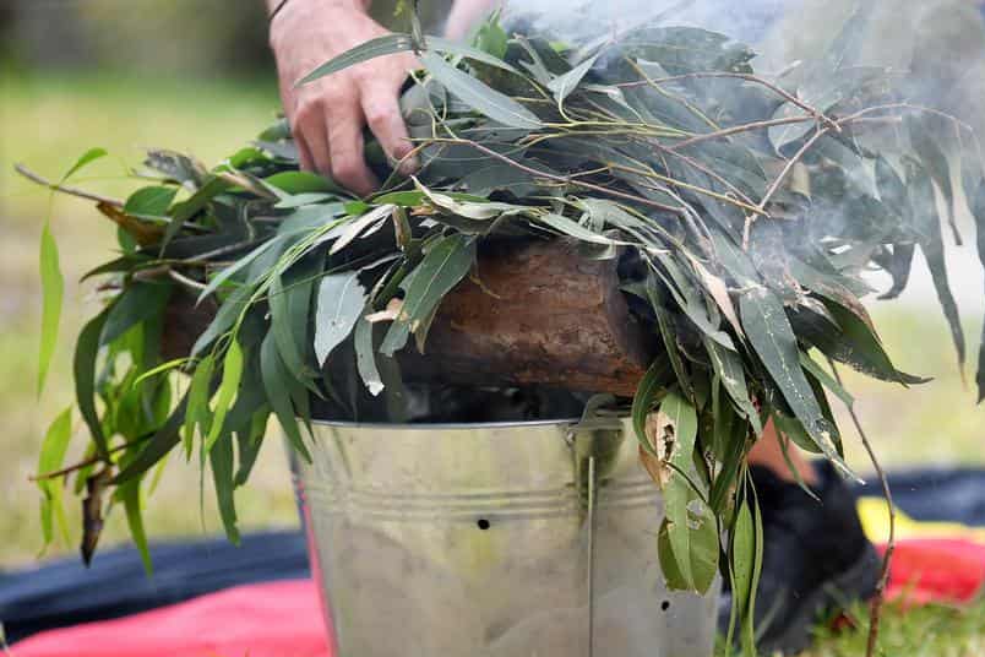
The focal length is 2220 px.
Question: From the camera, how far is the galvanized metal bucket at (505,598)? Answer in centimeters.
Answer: Roughly 157.7 centimeters.

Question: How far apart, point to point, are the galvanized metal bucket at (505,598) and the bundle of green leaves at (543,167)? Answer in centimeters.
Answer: Around 30.6 centimeters, point to point.

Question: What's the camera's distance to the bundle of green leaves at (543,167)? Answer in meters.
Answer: Somewhere near 1.563 meters.

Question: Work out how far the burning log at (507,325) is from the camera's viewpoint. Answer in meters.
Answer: Maybe 1.536 meters.

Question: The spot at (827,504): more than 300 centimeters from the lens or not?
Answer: no

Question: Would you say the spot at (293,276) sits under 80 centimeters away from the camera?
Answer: no

